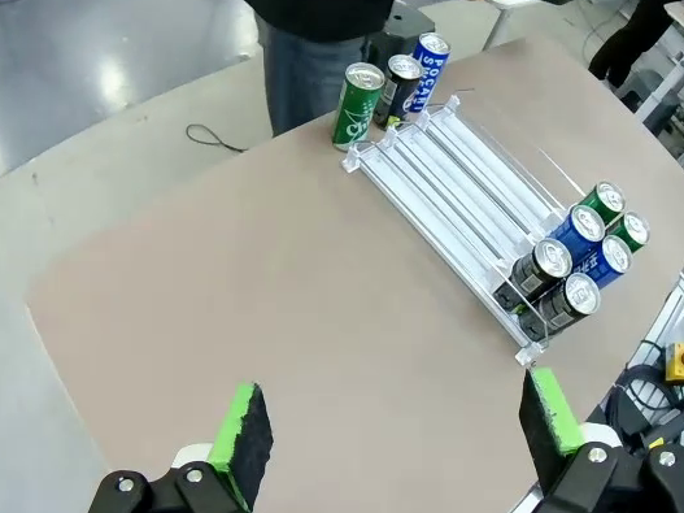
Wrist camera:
i need the depth for pixel (210,92)
Report lengths in meters. -> 1.9
what's the real distance pixel (567,31) to pixel (680,398)
Report lengths in meters. -> 2.8
Depth comparison between pixel (155,39) and pixel (57,251): which is farther? -> pixel (155,39)
Range to pixel (680,398)? Report lengths in meters. -> 0.7
Camera distance of pixel (567,31)? Report lengths in meters. -> 2.7
